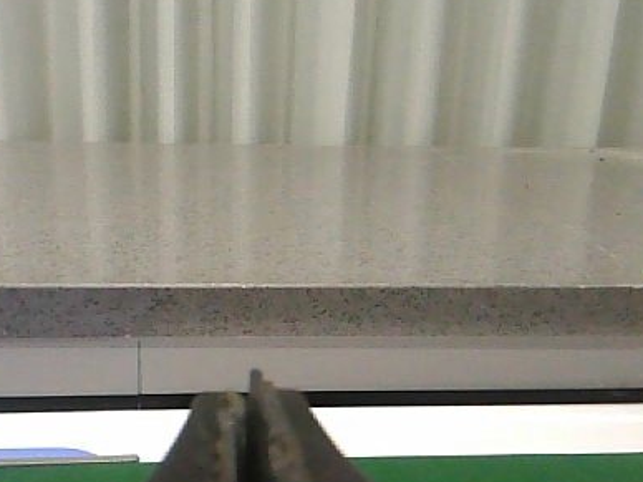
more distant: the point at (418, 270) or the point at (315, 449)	the point at (418, 270)
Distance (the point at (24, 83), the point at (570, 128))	0.74 metres
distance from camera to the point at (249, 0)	1.03 metres
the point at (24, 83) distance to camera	1.05 metres
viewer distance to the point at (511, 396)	0.62 metres
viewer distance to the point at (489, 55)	1.10 metres
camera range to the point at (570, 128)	1.15 metres
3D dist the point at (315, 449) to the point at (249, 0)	0.99 metres
